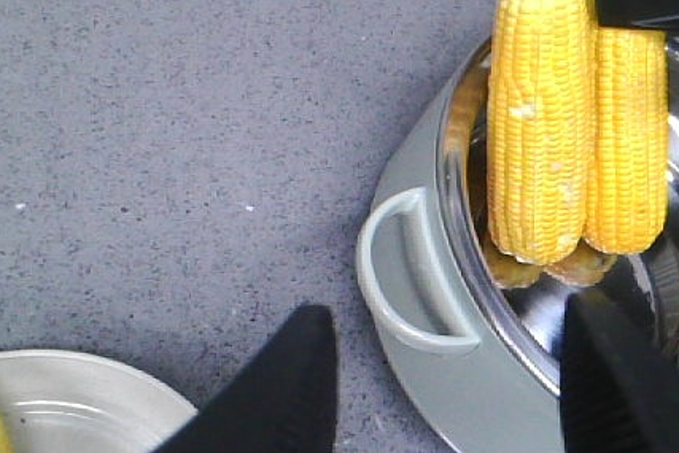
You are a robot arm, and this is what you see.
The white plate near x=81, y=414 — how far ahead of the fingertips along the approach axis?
7.5 inches
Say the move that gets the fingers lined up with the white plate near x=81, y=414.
6.3 inches left / 6.5 inches down
